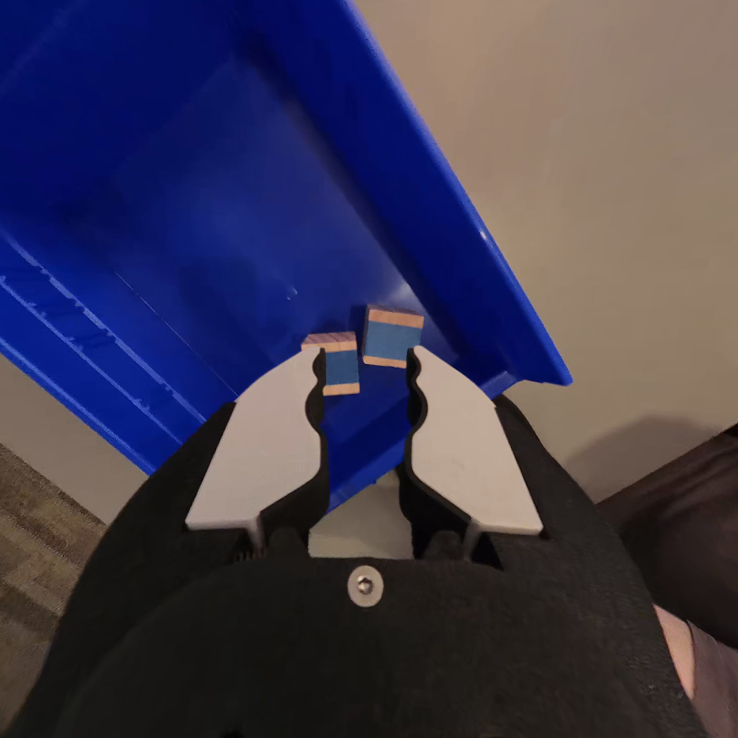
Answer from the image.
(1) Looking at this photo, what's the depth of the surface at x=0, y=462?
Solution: 104.1 centimeters
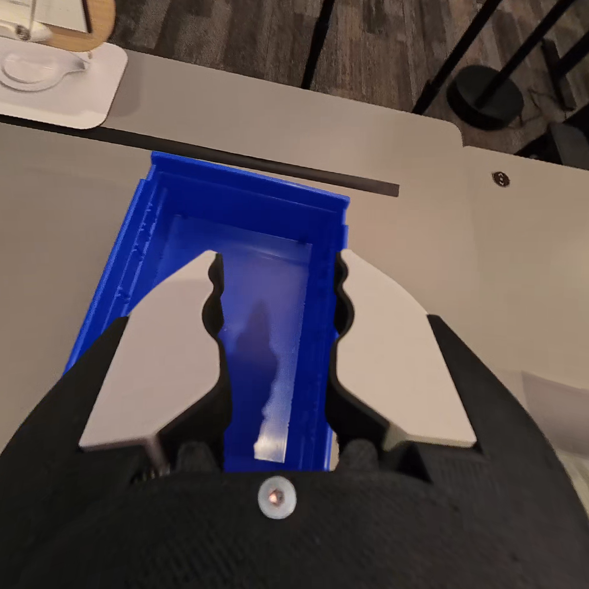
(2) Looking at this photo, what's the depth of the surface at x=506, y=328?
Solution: 49.7 centimeters
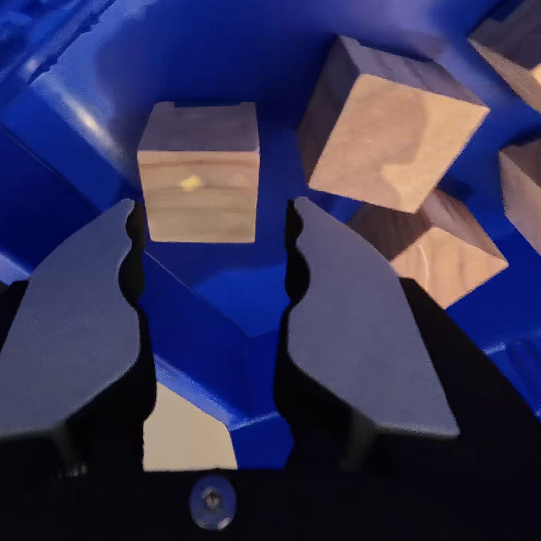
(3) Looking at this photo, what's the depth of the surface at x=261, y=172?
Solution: 17.0 centimeters
